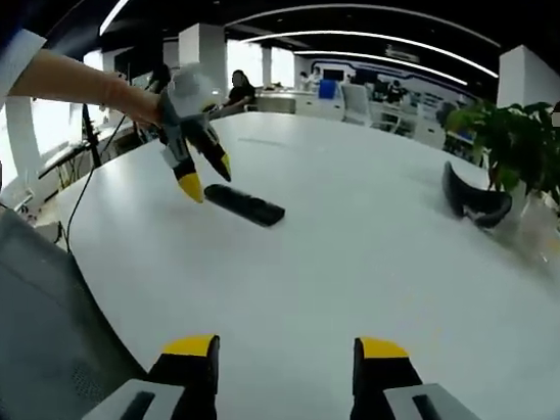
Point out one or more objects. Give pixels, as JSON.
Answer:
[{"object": "leafy potted plant", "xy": [514, 153]}]

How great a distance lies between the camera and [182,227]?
0.287 metres

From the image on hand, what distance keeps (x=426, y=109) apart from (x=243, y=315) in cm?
325.8

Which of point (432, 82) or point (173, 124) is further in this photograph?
point (432, 82)

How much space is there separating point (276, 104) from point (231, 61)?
1.875m

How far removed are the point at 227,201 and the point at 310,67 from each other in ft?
19.077

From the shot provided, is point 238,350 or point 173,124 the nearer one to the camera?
point 238,350

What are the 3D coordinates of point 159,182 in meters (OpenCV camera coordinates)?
(-0.262, -0.066, 0.419)

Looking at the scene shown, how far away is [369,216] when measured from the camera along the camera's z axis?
12.22 inches

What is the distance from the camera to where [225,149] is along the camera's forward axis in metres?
0.574

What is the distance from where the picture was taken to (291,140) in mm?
646

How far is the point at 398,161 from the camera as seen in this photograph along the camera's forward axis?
53.7cm

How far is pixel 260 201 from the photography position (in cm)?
31.4

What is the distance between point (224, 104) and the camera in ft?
8.325

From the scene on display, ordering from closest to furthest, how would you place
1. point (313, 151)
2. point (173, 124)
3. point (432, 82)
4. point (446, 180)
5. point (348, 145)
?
point (173, 124) → point (446, 180) → point (313, 151) → point (348, 145) → point (432, 82)

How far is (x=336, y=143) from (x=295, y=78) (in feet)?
17.278

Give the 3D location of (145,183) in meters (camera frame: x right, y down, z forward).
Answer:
(-0.305, -0.068, 0.422)

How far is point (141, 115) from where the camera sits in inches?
9.62
